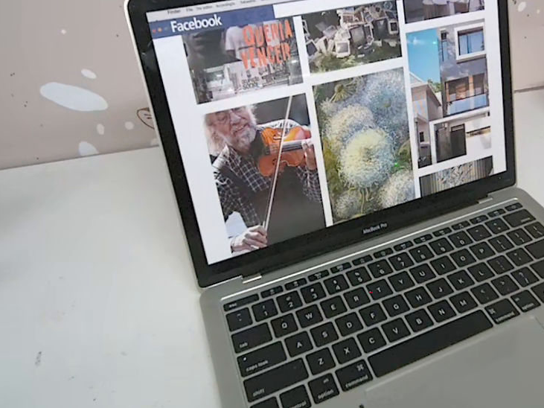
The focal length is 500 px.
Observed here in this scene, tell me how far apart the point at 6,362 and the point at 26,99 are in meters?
0.308

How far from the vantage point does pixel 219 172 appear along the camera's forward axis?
387 millimetres

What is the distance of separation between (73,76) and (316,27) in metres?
0.339

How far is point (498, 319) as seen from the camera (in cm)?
34.9

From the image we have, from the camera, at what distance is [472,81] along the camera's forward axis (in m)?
0.407

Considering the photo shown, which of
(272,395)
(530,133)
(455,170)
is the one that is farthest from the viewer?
(530,133)

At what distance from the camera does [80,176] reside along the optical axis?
575 millimetres

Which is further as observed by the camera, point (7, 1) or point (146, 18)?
point (7, 1)

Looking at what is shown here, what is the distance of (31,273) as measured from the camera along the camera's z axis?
18.51 inches

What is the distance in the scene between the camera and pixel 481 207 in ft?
1.440

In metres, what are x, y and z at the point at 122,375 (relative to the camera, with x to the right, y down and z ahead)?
(-0.096, 0.108, 0.376)

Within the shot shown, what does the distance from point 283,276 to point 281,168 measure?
82 millimetres

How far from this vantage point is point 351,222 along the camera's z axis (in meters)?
0.423

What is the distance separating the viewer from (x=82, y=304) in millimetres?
434

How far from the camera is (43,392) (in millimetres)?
378

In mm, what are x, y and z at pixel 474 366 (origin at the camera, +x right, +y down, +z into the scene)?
(138, 103, 326)

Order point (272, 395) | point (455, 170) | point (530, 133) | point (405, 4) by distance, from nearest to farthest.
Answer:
point (272, 395) < point (405, 4) < point (455, 170) < point (530, 133)

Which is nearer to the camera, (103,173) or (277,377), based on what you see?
(277,377)

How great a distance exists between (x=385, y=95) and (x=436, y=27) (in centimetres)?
6.8

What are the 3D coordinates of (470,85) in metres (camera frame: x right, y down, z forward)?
(0.174, -0.097, 0.407)

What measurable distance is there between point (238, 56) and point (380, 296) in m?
0.198

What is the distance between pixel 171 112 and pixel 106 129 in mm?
295
